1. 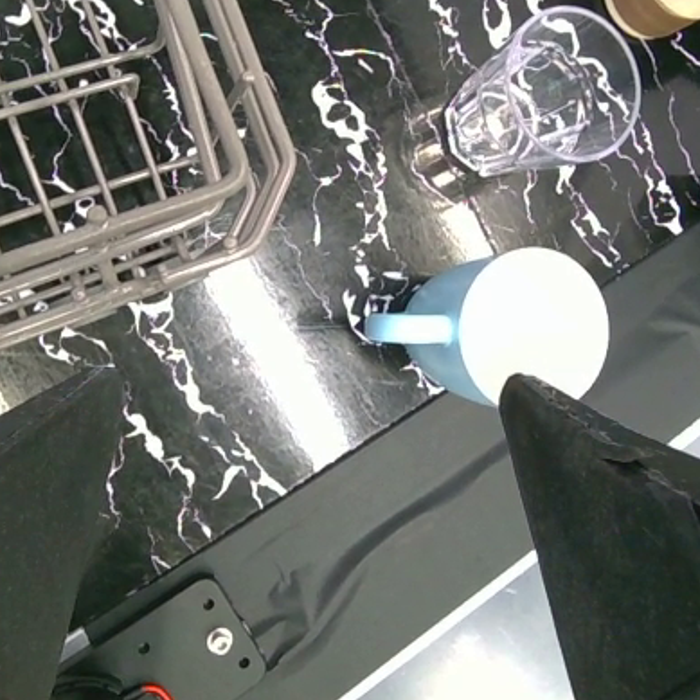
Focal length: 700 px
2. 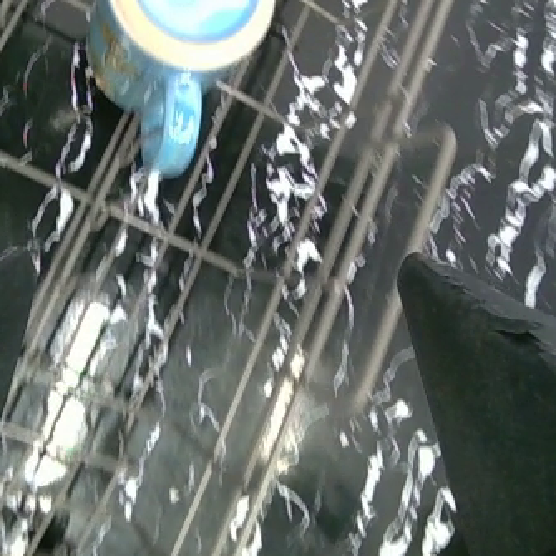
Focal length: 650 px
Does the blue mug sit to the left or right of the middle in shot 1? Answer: right
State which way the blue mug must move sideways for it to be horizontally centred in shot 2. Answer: right
